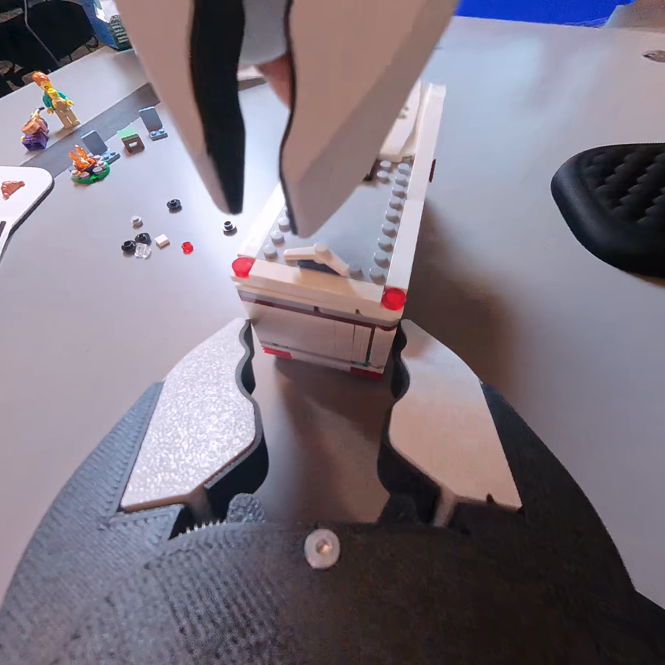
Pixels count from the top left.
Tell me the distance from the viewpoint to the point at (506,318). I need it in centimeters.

18.8 cm

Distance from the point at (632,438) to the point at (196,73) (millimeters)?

222 mm

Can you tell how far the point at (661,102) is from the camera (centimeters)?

31.8 cm

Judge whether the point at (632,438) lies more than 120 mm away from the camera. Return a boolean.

True

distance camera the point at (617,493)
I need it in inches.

5.4 in

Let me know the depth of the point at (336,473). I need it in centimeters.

14.3 cm

